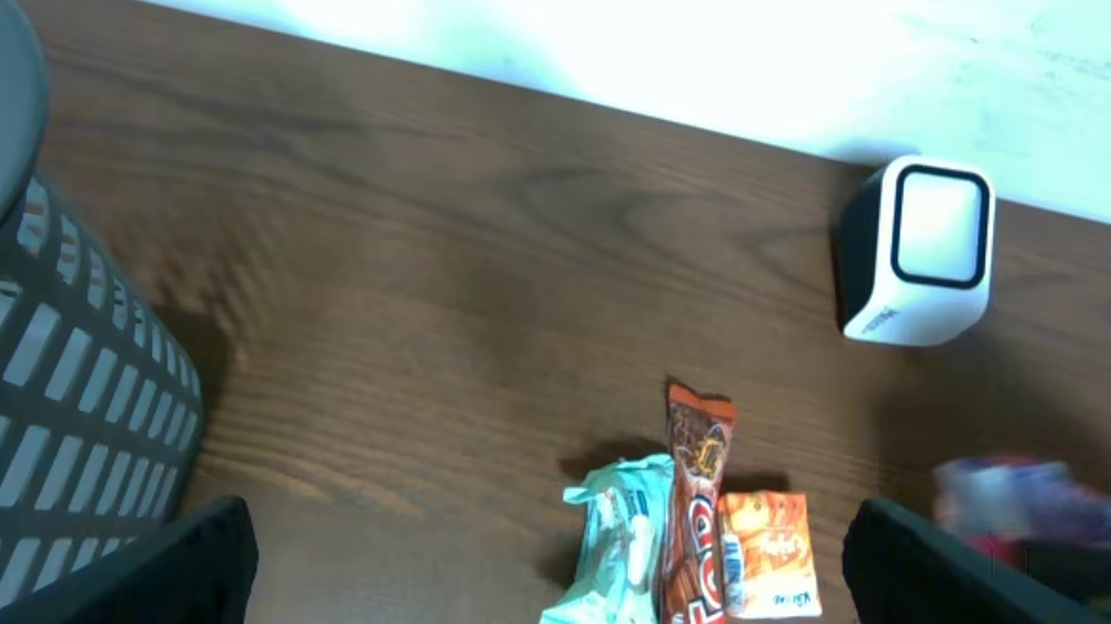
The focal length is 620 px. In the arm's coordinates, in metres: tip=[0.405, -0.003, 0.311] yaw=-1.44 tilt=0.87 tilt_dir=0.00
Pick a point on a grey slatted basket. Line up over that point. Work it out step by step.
Grey slatted basket: pixel (69, 387)
Spot straight below the gripper: (467, 563)
Offset right in the picture ≈ -0.157 m
Offset up in the picture ≈ 0.056 m
Picture right, in the arm's axes = (cos(yaw), sin(yaw)) = (cos(-1.44), sin(-1.44)) = (0.130, -0.991)
Picture up, in the arm's axes = (-sin(yaw), cos(yaw)) = (0.991, 0.130)
Move = offset right * picture right + offset up * picture up = -0.157 * (0.130, -0.991) + 0.056 * (0.991, 0.130) = (0.035, 0.163) m
Target = tip + move = (0.405, -0.003) + (0.035, 0.163) = (0.440, 0.160) m
Distance to move = sqrt(0.035^2 + 0.163^2) = 0.167 m
Lined up before the move (within 0.02 m)? 0.167 >= 0.02, so no
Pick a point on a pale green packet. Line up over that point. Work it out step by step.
Pale green packet: pixel (605, 615)
Spot straight below the gripper: (467, 563)
Offset right in the picture ≈ 0.078 m
Offset up in the picture ≈ -0.026 m
Picture right, in the arm's axes = (cos(yaw), sin(yaw)) = (cos(-1.44), sin(-1.44)) = (0.130, -0.991)
Picture up, in the arm's axes = (-sin(yaw), cos(yaw)) = (0.991, 0.130)
Move = offset right * picture right + offset up * picture up = 0.078 * (0.130, -0.991) + (-0.026) * (0.991, 0.130) = (-0.016, -0.081) m
Target = tip + move = (0.405, -0.003) + (-0.016, -0.081) = (0.389, -0.084) m
Distance to move = sqrt((-0.016)^2 + (-0.081)^2) = 0.083 m
Lined up before the move (within 0.02 m)? 0.083 >= 0.02, so no
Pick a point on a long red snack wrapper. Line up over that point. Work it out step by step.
Long red snack wrapper: pixel (702, 415)
Spot straight below the gripper: (467, 563)
Offset right in the picture ≈ 0.159 m
Offset up in the picture ≈ 0.099 m
Picture right, in the arm's axes = (cos(yaw), sin(yaw)) = (cos(-1.44), sin(-1.44)) = (0.130, -0.991)
Picture up, in the arm's axes = (-sin(yaw), cos(yaw)) = (0.991, 0.130)
Move = offset right * picture right + offset up * picture up = 0.159 * (0.130, -0.991) + 0.099 * (0.991, 0.130) = (0.119, -0.145) m
Target = tip + move = (0.405, -0.003) + (0.119, -0.145) = (0.524, -0.148) m
Distance to move = sqrt(0.119^2 + (-0.145)^2) = 0.188 m
Lined up before the move (within 0.02 m)? 0.188 >= 0.02, so no
